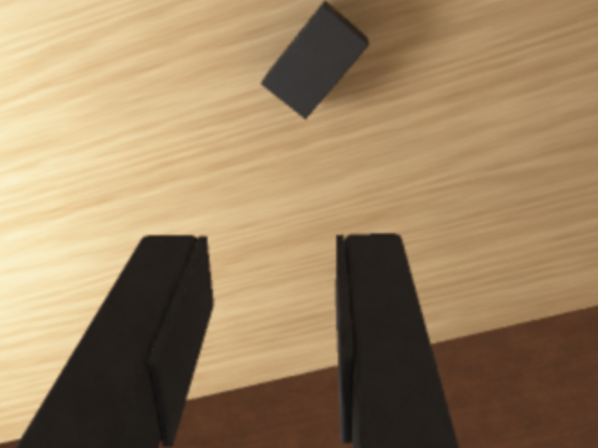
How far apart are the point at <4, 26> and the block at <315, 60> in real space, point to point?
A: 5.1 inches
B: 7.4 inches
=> B
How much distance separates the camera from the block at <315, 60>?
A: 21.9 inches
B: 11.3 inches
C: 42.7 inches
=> B
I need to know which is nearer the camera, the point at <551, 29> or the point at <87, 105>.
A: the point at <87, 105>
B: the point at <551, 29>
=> B
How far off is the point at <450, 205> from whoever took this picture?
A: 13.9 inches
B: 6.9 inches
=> A
